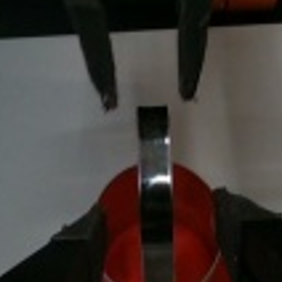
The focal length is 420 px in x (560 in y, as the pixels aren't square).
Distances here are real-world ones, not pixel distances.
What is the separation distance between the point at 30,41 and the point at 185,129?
0.133m

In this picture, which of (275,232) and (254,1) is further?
(254,1)

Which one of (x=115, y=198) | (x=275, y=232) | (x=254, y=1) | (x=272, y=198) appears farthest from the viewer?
(x=254, y=1)

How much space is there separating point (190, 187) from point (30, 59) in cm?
16.5

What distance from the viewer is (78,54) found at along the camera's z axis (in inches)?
11.99

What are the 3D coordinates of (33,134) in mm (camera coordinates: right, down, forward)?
(-67, -3, 262)

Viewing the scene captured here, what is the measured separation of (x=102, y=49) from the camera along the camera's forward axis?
182 millimetres

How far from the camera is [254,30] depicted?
313mm

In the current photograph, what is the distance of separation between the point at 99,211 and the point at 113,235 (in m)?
0.047

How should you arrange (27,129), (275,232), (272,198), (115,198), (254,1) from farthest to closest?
(254,1), (27,129), (272,198), (115,198), (275,232)

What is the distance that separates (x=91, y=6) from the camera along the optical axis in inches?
6.88

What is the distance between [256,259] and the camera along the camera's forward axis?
0.352ft

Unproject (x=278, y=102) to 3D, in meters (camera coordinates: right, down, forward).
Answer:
(0.090, -0.019, 0.270)

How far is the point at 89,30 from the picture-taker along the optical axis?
0.178 meters

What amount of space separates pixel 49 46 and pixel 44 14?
0.039m

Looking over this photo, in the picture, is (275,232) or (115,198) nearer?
(275,232)

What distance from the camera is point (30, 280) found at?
0.307 feet

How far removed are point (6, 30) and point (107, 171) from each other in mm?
144

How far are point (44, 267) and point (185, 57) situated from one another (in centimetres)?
11.0

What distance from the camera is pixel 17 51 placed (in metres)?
0.309

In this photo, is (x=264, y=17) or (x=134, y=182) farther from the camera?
(x=264, y=17)

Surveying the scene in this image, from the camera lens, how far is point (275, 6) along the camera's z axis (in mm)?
334

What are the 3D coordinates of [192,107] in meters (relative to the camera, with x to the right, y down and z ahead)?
(0.034, -0.016, 0.270)
